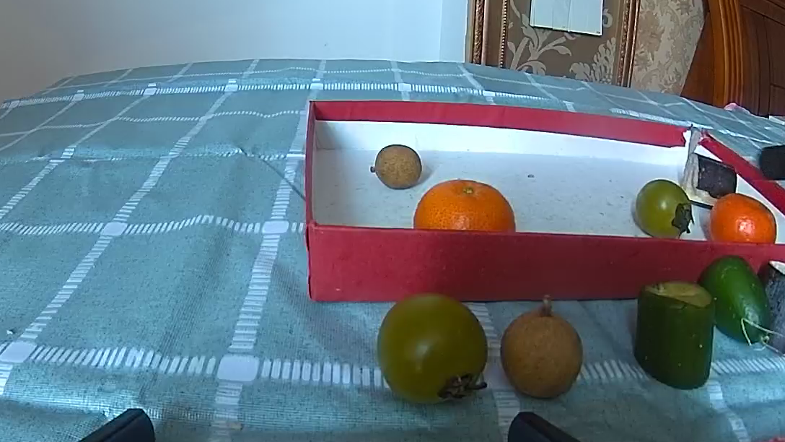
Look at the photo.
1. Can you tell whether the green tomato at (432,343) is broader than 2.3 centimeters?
yes
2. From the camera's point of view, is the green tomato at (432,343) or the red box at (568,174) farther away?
the red box
